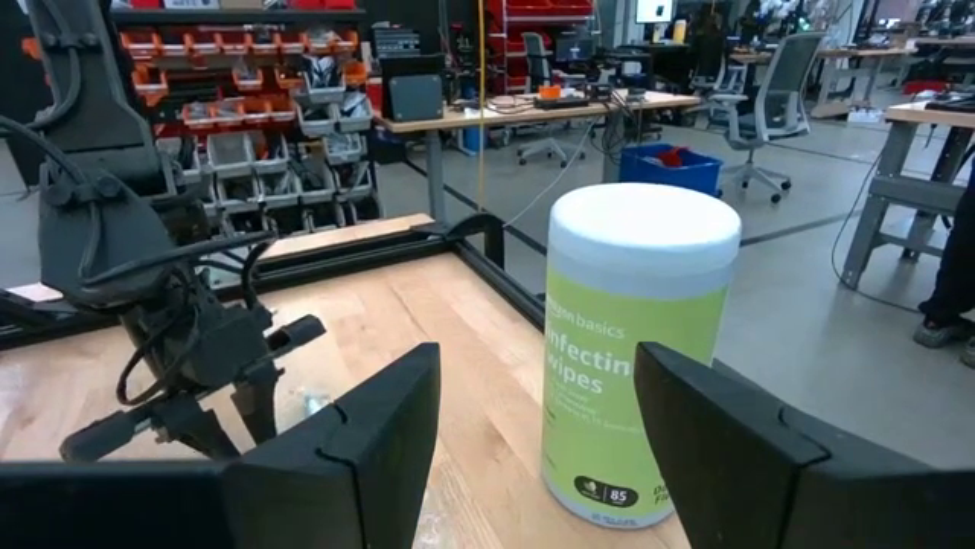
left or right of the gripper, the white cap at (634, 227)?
From what I can see, right.
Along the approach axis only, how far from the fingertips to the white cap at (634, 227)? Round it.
Approx. 15 cm.
